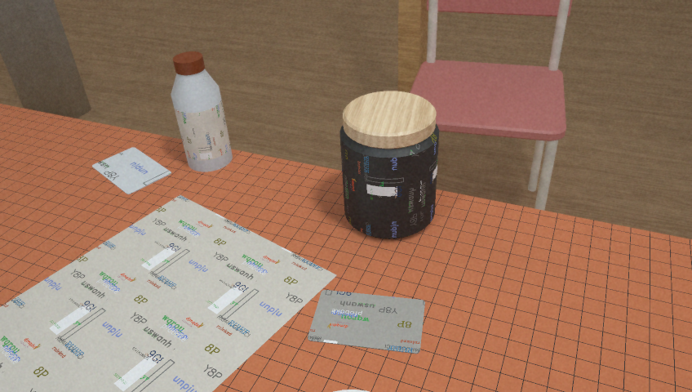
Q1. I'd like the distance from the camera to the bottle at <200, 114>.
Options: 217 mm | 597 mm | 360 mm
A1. 597 mm

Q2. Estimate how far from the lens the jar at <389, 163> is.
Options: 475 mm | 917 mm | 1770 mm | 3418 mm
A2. 475 mm

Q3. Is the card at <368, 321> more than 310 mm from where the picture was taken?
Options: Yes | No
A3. Yes

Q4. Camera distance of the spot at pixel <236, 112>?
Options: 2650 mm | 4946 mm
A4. 2650 mm

